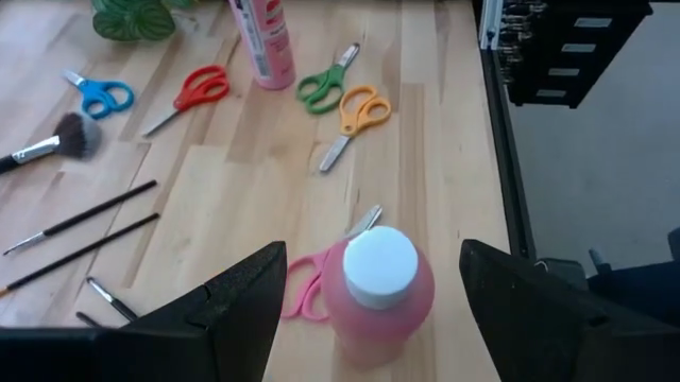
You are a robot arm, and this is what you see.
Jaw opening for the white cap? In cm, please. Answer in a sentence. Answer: Measured across, the white cap comes to 2.8 cm.
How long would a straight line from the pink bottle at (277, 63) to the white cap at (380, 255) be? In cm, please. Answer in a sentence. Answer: Going straight from the pink bottle at (277, 63) to the white cap at (380, 255) covers 31.4 cm.
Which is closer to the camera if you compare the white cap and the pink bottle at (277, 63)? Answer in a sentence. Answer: Depth-wise, of the white cap and the pink bottle at (277, 63), the nearer is the white cap.
